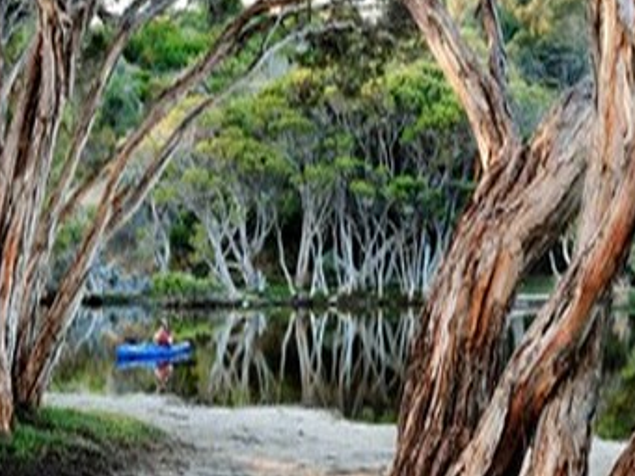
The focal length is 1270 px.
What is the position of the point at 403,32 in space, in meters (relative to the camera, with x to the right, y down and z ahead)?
(0.94, -2.26, 13.90)

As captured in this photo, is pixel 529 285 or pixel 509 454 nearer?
pixel 509 454

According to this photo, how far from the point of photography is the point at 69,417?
12.2 m

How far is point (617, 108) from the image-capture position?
5248 millimetres

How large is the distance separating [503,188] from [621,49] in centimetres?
92

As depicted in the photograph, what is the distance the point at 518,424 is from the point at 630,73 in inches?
60.5

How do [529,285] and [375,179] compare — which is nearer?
[375,179]

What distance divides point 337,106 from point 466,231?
38.7m

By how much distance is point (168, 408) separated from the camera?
17988 mm

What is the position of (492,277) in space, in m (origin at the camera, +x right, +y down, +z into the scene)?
(0.78, 0.18, 5.67)

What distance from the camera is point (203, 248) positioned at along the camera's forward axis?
168 ft

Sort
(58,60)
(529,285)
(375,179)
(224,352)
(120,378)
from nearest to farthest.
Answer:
(58,60)
(120,378)
(224,352)
(375,179)
(529,285)

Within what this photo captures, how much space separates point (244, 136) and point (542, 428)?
131 ft

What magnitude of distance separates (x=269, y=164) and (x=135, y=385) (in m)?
22.5

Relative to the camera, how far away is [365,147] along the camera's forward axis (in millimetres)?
45232

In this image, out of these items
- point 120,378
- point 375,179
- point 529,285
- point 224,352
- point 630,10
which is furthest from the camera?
point 529,285

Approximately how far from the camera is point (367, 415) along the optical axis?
1834 centimetres

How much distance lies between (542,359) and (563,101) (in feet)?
4.27

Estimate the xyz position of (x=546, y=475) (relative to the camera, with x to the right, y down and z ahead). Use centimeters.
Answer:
(96, 99, 530)

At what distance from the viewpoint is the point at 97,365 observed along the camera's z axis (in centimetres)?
2694

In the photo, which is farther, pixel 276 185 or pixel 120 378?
pixel 276 185

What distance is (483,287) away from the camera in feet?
18.6

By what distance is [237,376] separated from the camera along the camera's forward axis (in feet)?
80.0
